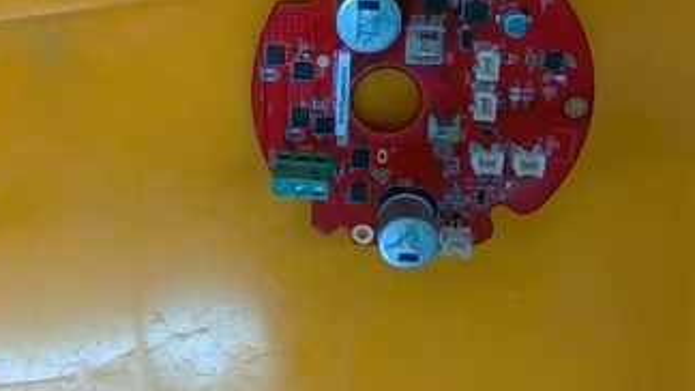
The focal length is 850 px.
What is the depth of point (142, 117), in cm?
24.3
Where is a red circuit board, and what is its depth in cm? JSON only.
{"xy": [451, 155], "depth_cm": 23.4}
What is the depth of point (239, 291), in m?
0.264
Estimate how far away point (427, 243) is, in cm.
22.8
